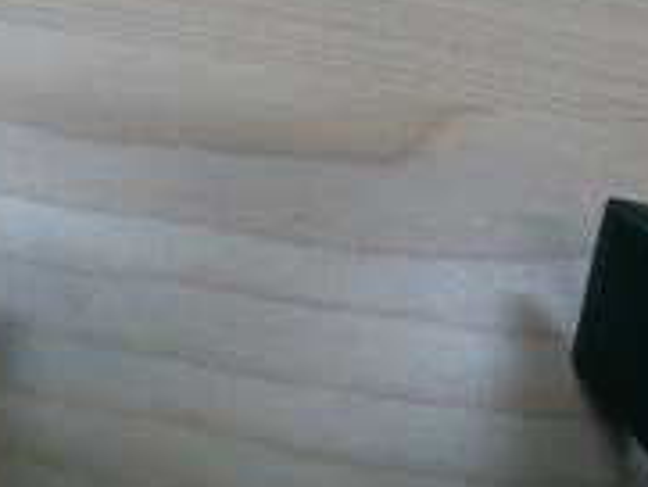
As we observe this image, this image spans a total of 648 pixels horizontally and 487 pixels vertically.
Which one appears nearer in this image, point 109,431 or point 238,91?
point 109,431

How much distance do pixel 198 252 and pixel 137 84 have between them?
0.032m

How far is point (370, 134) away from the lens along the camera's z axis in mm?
126

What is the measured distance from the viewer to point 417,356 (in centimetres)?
11.2

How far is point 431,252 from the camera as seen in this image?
4.69 inches

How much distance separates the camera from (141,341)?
0.351ft

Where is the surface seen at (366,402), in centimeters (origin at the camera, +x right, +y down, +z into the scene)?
(0.5, 2.1, 10.8)

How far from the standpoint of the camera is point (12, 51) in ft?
0.408

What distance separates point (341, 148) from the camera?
4.89 inches

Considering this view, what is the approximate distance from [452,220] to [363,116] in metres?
0.022

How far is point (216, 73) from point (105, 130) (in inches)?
0.83

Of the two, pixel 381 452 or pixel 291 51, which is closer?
pixel 381 452

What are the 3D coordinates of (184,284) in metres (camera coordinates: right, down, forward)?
(-0.020, 0.006, 0.111)

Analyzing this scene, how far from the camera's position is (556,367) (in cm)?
11.4

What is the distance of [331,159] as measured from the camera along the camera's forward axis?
4.85 inches

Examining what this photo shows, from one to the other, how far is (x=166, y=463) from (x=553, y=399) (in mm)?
53

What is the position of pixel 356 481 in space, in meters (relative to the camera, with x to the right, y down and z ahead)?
(0.004, 0.031, 0.104)

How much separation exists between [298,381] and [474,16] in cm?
7.2

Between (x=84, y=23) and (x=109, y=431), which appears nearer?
(x=109, y=431)

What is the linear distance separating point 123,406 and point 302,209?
0.129 ft

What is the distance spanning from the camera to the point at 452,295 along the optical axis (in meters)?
0.117
